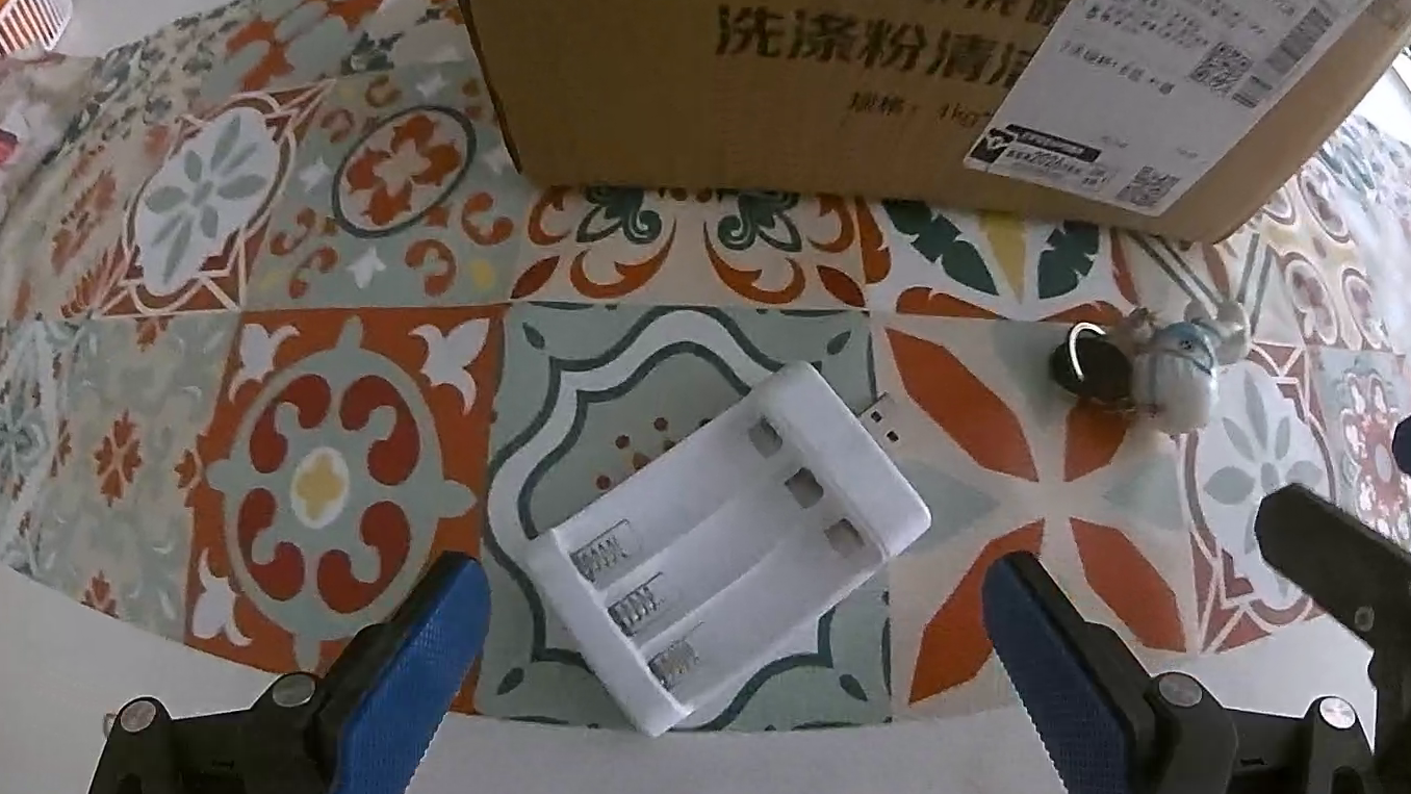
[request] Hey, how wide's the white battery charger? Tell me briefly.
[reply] Around 1.9 inches, I'd say.
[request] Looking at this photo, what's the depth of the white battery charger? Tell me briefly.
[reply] Looks like 5.2 inches.
